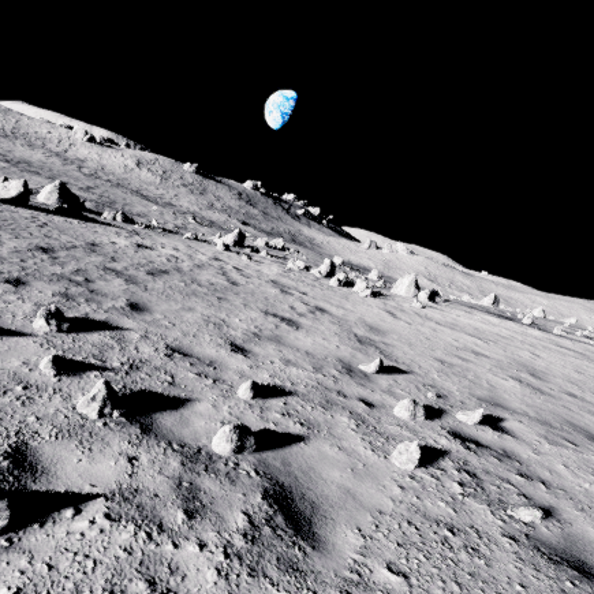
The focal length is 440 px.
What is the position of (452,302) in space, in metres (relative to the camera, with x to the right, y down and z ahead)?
(8.36, 0.38, 22.68)

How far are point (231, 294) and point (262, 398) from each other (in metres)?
6.59

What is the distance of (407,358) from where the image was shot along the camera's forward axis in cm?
904

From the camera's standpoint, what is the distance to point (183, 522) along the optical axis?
295 centimetres

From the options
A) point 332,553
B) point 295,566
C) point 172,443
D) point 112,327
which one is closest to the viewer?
point 295,566

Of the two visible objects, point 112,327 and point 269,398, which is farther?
point 112,327

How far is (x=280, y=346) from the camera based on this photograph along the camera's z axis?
7.84 m

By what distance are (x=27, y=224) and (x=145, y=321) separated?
33.9 feet

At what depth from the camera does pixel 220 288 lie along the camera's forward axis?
479 inches

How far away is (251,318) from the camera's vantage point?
9.45 meters

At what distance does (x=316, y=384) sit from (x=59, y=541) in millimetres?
4032

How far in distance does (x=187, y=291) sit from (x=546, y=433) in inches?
321

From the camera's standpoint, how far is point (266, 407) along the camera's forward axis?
16.8ft

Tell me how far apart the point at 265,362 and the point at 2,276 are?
5047 mm

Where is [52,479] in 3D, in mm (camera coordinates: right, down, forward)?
(-1697, 1300, 3123)

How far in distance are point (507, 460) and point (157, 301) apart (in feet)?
23.1

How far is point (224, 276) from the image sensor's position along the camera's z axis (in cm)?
1463

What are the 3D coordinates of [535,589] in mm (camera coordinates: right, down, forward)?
(1787, 2190, 2943)

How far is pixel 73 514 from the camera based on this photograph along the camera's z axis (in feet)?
9.30

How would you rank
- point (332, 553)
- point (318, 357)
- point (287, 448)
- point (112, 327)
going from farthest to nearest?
point (318, 357) → point (112, 327) → point (287, 448) → point (332, 553)

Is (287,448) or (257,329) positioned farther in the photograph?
(257,329)

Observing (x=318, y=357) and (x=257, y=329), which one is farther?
(x=257, y=329)

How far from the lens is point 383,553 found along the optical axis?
9.89 feet
